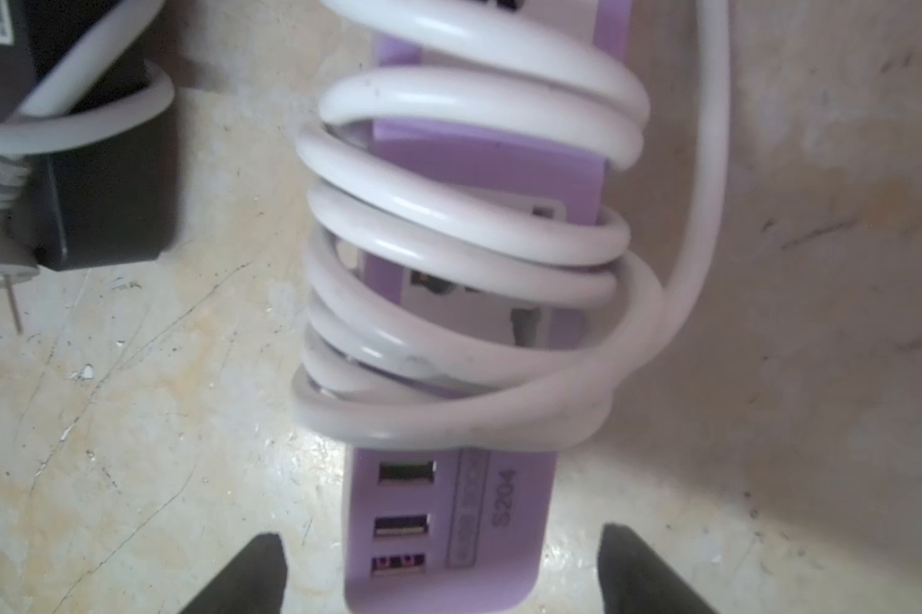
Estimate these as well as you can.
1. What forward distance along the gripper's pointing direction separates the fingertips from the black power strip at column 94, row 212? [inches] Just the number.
2.9
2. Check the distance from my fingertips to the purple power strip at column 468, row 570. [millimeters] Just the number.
6
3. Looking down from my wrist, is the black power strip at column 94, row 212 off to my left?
Yes.
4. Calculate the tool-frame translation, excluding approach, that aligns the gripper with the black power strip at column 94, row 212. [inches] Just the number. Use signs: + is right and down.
[-4.5, -2.3]
